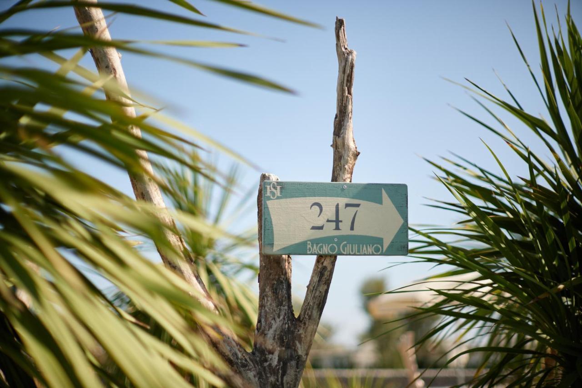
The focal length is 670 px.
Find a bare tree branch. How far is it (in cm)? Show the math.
Position in the image: (339, 174)
Opposite edges: (307, 354), (344, 22)
Size in pixels = √((344 − 307)² + (354 − 22)²) = 334 px
Real size ≈ 92.0 cm
Depth = focal length × real size ÷ size in pixels = 670 × 92.0 ÷ 334 = 184.6 cm
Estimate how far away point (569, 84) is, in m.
2.165
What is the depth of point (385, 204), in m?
1.792
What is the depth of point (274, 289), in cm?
177.4
